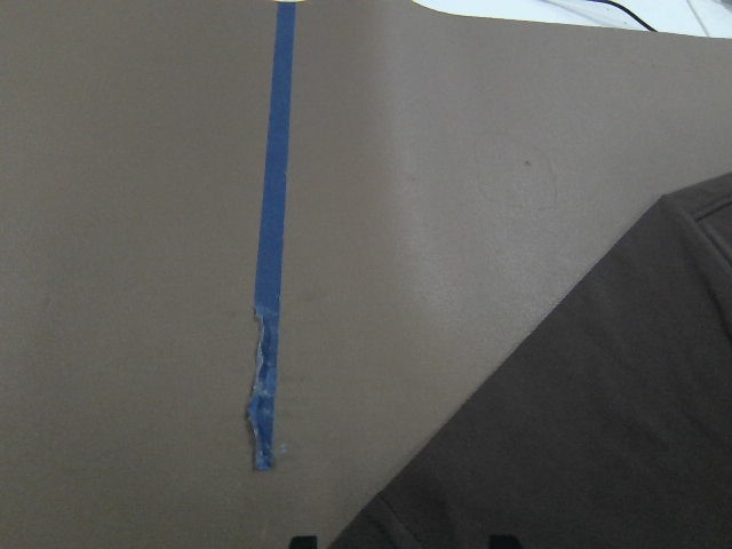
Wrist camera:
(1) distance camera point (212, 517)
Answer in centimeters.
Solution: ~16.7 cm.
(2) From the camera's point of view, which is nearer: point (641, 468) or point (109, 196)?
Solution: Point (641, 468).
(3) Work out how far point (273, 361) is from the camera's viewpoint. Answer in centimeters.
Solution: ~19.6 cm.
